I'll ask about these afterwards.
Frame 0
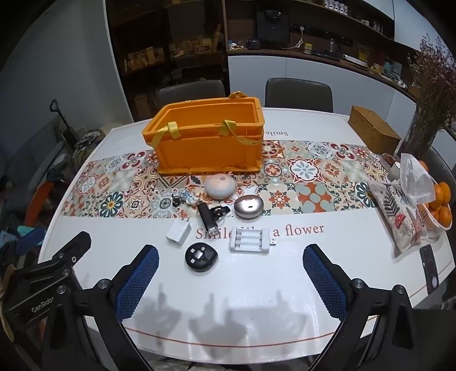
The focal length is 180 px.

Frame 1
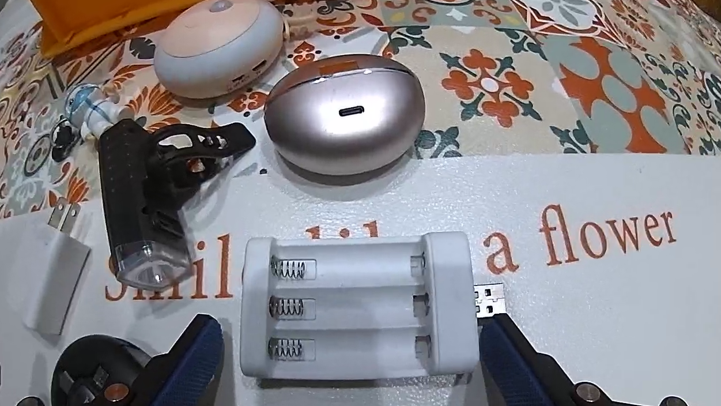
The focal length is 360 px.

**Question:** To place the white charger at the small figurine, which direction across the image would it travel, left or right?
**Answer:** Left.

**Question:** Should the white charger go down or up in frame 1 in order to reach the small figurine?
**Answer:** Up.

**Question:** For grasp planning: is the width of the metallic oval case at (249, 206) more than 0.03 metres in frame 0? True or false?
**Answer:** True.

